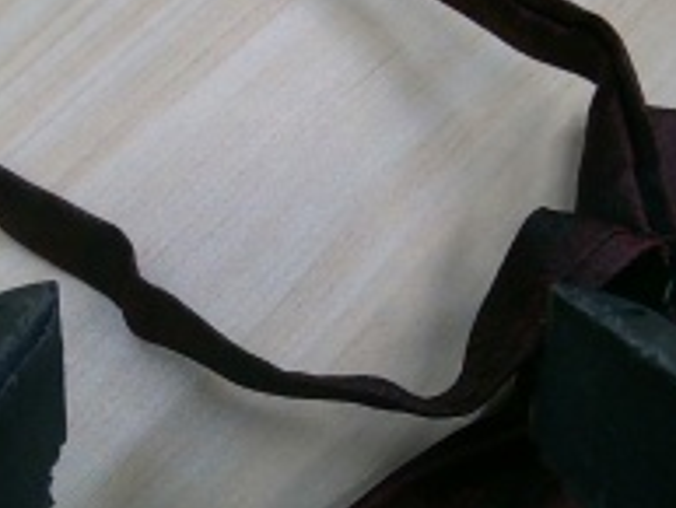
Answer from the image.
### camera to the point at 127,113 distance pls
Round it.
The distance between the lens and the point at 127,113 is 15 cm.

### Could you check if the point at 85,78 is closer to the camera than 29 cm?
Yes

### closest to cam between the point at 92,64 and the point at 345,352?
In the depth comparison of the point at 92,64 and the point at 345,352, the closer one is the point at 345,352.

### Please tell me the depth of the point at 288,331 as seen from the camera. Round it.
From the viewpoint of this photo, the point at 288,331 is 13 cm away.

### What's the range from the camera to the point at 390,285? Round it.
The camera's distance to the point at 390,285 comes out to 14 cm.

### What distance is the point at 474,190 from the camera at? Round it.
From the viewpoint of this photo, the point at 474,190 is 15 cm away.

